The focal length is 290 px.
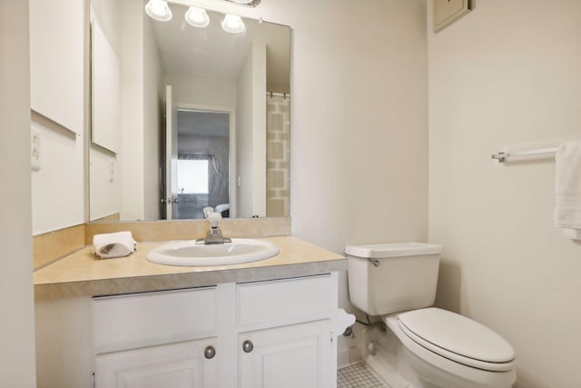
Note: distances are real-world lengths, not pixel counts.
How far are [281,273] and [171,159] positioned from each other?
803mm

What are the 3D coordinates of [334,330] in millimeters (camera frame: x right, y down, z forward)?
(156, 482, 1009)

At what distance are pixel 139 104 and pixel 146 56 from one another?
0.73 feet

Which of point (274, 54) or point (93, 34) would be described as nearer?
point (93, 34)

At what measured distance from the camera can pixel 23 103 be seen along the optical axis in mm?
424

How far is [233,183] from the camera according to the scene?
1438mm

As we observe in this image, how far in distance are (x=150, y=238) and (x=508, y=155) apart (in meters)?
1.73

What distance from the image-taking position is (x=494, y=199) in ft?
4.82

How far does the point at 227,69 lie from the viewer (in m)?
1.43

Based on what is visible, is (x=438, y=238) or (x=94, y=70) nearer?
(x=94, y=70)

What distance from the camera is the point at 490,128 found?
1.48m

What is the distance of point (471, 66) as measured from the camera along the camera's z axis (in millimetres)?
1581

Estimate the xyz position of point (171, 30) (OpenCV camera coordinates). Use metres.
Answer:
(-0.57, -0.77, 1.35)

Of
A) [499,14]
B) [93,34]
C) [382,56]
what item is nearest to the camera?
[93,34]

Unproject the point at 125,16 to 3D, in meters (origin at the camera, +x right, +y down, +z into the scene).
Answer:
(-0.74, -0.79, 1.28)

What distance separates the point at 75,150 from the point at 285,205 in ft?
3.09

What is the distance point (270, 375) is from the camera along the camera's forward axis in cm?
93

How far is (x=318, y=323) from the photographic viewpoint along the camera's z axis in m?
0.99

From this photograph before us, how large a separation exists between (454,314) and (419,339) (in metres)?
0.32

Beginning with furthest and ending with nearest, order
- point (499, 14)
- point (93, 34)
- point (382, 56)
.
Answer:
1. point (382, 56)
2. point (499, 14)
3. point (93, 34)

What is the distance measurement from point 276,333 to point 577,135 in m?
1.41

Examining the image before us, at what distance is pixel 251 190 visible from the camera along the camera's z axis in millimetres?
1478
